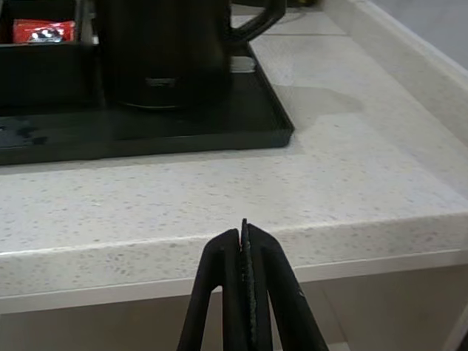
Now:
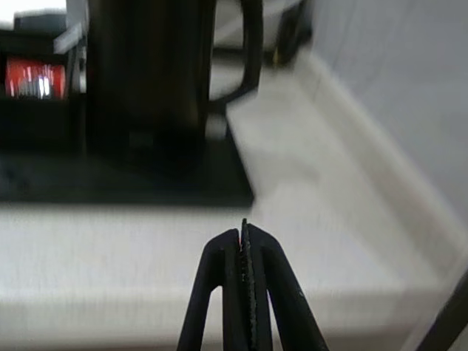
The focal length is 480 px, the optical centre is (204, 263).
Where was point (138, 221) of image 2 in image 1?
[165, 167]
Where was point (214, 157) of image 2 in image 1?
[242, 97]
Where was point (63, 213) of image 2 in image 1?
[83, 167]
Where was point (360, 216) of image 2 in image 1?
[415, 141]
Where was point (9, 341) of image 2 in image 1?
[37, 307]
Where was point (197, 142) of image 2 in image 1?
[222, 82]
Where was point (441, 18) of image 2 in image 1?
out of view
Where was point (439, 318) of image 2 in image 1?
out of view
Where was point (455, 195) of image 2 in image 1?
out of view
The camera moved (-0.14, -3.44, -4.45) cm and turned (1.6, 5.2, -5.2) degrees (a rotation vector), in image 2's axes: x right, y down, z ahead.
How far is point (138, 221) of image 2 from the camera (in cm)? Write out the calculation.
In image 1: (165, 167)
Lens distortion: small
Corrected for the turn = (165, 167) rotated by (-1.6, -5.2, 5.2) degrees = (129, 175)
Disparity in y = 175 - 221 = -46 px
Pixels from centre = 175 - 263 = -88 px
Depth = (focal length · move down - pixels from centre · move ahead) / disparity = (480 · (-3.44) - (-88) · (-4.45)) / (-46) = (-1651.2 - 391.6) / (-46) = -2042.8 / (-46) = 44.4 cm
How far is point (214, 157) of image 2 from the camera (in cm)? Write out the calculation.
In image 1: (242, 97)
Lens distortion: small
Corrected for the turn = (242, 97) rotated by (-1.6, -5.2, 5.2) degrees = (212, 115)
Disparity in y = 115 - 157 = -42 px
Pixels from centre = 115 - 263 = -148 px
Depth = (focal length · move down - pixels from centre · move ahead) / disparity = (480 · (-3.44) - (-148) · (-4.45)) / (-42) = (-1651.2 - 658.6) / (-42) = -2309.8 / (-42) = 55.0 cm
